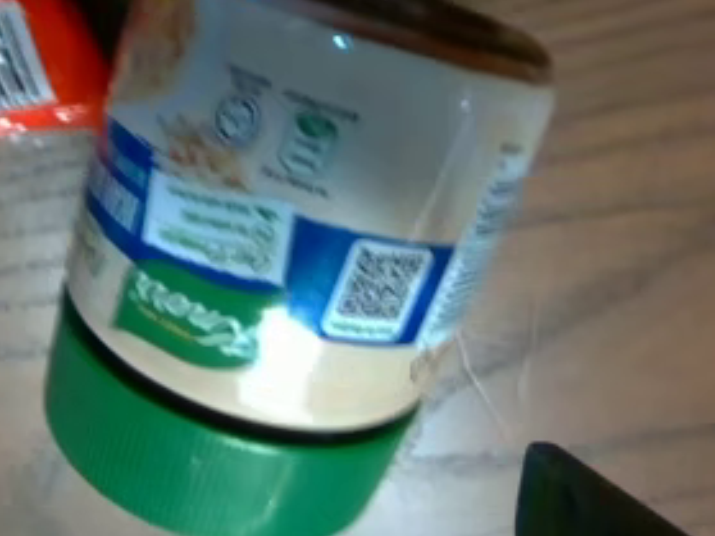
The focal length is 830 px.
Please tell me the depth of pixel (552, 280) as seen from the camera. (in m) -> 0.198 meters
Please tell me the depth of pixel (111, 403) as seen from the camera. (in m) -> 0.125 meters
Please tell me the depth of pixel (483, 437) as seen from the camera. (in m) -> 0.215 meters
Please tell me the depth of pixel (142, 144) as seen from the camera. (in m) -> 0.113 meters
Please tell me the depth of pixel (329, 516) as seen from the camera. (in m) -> 0.137 meters
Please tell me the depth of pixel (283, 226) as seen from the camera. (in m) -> 0.109 meters
